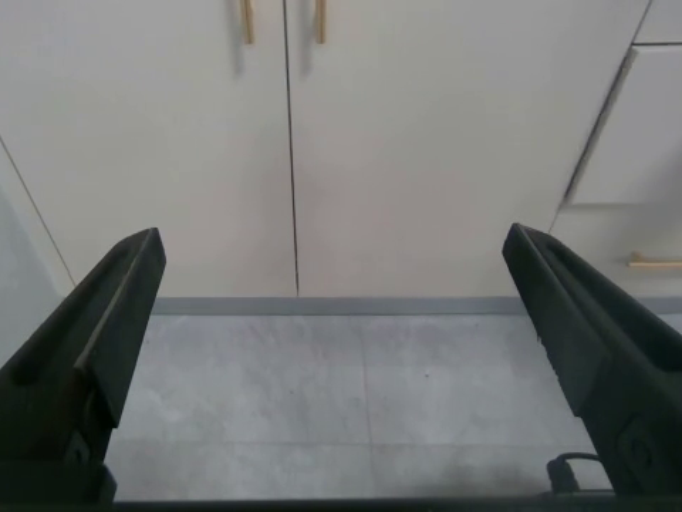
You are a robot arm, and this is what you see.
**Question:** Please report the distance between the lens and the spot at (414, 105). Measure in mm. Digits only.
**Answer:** 611

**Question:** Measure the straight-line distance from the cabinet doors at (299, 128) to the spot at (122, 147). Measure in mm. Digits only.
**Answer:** 250

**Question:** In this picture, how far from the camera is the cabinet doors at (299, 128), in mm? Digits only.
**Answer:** 623

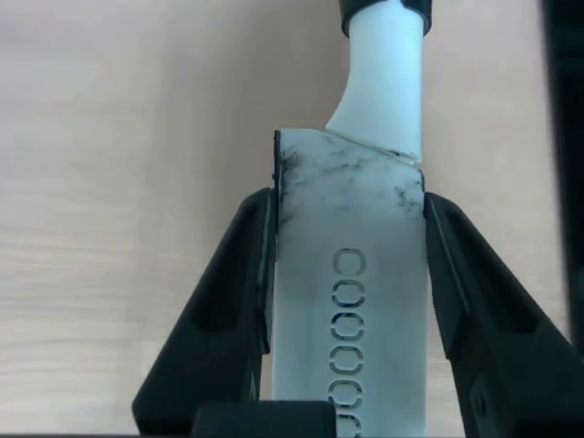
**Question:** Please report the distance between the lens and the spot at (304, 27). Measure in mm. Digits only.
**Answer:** 266

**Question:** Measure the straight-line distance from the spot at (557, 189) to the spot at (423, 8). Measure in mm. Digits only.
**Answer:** 141

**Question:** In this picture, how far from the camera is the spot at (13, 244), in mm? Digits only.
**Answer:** 239

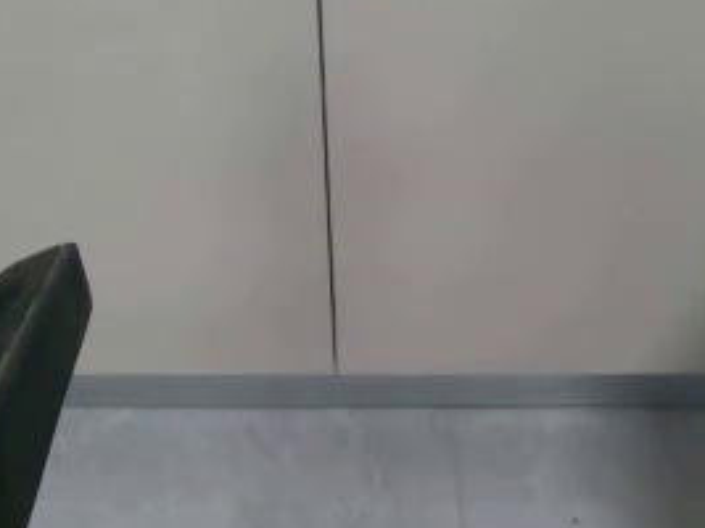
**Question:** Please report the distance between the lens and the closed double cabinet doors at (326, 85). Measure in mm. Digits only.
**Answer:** 646

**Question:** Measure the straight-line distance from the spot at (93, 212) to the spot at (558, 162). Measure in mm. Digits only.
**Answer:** 388

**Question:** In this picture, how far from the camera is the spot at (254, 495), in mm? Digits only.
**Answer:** 894

